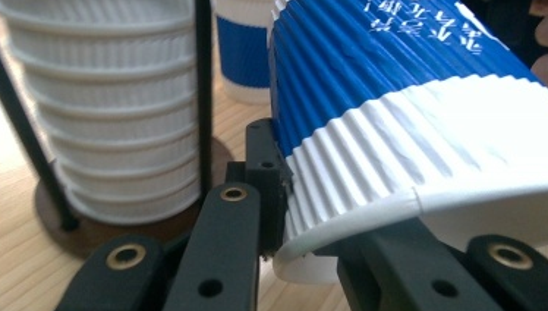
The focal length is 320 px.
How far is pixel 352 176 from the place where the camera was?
7.2cm

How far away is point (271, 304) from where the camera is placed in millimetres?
141

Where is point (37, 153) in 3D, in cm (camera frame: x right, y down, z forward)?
(-9.0, -0.1, 11.8)

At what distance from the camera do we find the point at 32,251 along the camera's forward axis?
14.7cm

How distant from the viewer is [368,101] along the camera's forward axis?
0.076 meters

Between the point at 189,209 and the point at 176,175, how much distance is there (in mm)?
25

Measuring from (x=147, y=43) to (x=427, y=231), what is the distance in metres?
0.099

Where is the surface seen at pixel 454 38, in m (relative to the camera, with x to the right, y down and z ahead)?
(0.044, -0.028, 0.077)

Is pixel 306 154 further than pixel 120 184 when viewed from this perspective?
No

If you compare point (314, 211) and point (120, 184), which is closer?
point (314, 211)

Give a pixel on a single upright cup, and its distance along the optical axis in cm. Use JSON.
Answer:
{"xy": [243, 41], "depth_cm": 23.8}

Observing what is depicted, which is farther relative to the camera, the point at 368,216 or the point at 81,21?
the point at 81,21

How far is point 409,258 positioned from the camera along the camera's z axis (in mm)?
57

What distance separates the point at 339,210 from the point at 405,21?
0.168ft

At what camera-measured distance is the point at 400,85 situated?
7.4cm

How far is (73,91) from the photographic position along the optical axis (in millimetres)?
108

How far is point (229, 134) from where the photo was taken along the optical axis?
0.237m

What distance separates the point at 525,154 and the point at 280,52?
0.071 m
